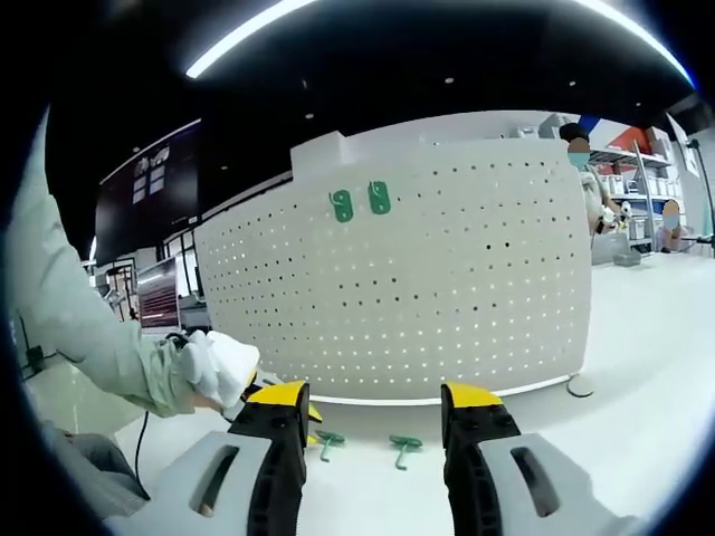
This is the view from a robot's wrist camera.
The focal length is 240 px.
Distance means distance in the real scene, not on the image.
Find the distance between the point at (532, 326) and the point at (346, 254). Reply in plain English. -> The point at (346, 254) lies at a distance from the point at (532, 326) of about 0.281 m.
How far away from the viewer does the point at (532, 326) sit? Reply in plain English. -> The camera sees the point at (532, 326) at a depth of 0.267 m.
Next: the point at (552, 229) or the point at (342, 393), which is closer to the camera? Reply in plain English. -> Looking at the point at (552, 229) and the point at (342, 393), what sits nearer the lens is the point at (552, 229).
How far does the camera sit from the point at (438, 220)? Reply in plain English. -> Along the camera's viewing axis, the point at (438, 220) is 0.282 m out.
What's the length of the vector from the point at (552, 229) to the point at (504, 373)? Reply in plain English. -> The distance of the point at (552, 229) from the point at (504, 373) is about 0.215 m.
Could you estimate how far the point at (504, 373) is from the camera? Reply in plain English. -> From the look of it, the point at (504, 373) is 0.287 m from the camera.
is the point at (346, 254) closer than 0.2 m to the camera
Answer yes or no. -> no
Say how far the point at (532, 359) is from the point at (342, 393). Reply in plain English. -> In the real scene, the point at (532, 359) and the point at (342, 393) are separated by 0.310 m, point to point.
